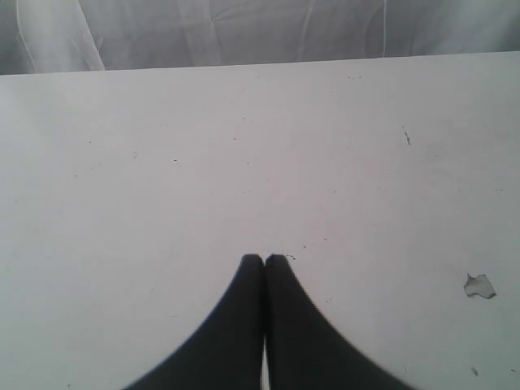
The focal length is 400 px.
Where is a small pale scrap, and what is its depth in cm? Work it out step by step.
Location: (477, 286)
Endpoints: (464, 285), (492, 287)
Span in pixels = √((492 − 464)² + (287 − 285)²) = 28 px
Actual span ≈ 2.0 cm
Distance = focal length × actual span / span in pixels = 400 × 2.0 / 28 = 28.6 cm
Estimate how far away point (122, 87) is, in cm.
65.7
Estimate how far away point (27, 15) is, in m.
0.725
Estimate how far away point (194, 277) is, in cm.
32.5
